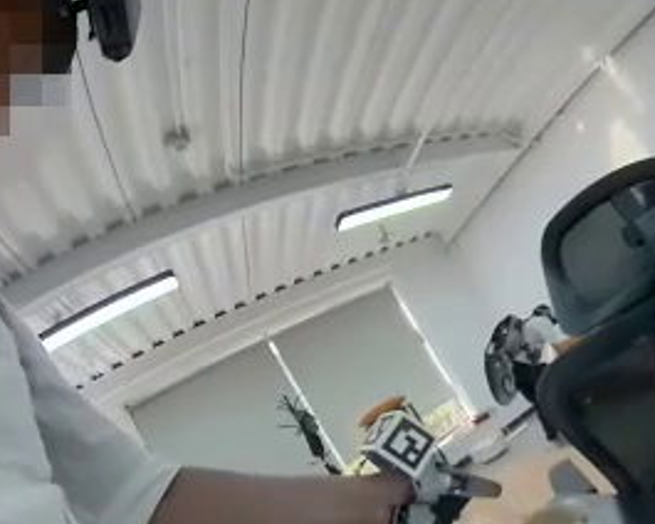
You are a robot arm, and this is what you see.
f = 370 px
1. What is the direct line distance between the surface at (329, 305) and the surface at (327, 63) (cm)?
271.7 centimetres
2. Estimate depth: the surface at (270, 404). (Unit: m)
3.860 metres
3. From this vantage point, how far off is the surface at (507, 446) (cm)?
332.7 centimetres
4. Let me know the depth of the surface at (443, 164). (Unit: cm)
347.7 centimetres
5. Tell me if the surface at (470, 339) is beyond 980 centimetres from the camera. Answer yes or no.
no
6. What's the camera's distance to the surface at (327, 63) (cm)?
228.4 centimetres
